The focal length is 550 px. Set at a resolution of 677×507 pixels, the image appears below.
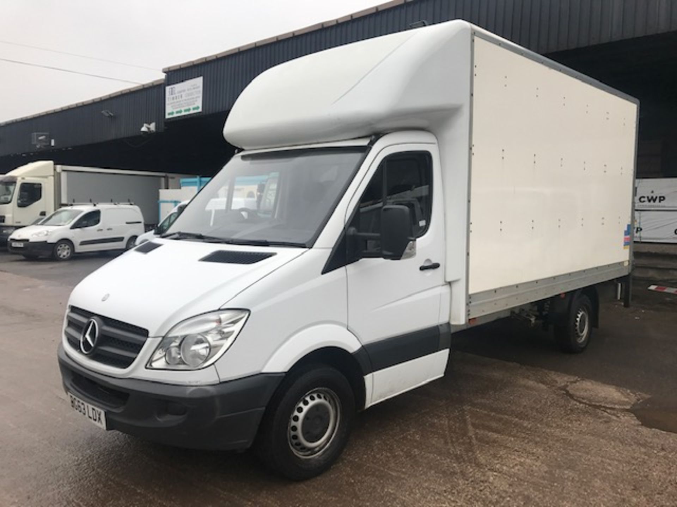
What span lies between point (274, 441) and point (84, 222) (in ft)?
55.2

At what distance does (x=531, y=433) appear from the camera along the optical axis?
436 cm

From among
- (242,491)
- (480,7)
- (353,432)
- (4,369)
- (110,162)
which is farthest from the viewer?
(110,162)

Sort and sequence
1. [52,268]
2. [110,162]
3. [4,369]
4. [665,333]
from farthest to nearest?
[110,162] > [52,268] > [665,333] > [4,369]

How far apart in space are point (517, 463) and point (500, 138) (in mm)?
2610

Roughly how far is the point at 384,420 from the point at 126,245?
16743mm

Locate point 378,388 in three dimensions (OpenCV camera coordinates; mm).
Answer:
(285, 968, 3914)

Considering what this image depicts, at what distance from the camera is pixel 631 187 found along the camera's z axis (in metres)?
7.23

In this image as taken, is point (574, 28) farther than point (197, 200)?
Yes

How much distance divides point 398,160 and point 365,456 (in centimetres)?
216

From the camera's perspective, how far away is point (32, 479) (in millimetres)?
3596

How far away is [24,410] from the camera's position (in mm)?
4789

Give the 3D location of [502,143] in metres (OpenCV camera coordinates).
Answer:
(1.42, -0.95, 4.71)

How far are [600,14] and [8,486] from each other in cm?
1003

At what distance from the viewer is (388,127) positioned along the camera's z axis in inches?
156

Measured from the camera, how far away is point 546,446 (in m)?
4.13

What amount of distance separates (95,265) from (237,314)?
15.0 m

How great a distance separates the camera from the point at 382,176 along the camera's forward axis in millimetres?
3891

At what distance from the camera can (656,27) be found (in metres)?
8.52

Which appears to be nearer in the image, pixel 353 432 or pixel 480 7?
pixel 353 432

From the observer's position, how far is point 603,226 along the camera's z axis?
648cm

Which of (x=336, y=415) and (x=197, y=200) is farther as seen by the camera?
(x=197, y=200)

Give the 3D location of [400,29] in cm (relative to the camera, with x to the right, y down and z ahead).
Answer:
(126, -456, 1106)
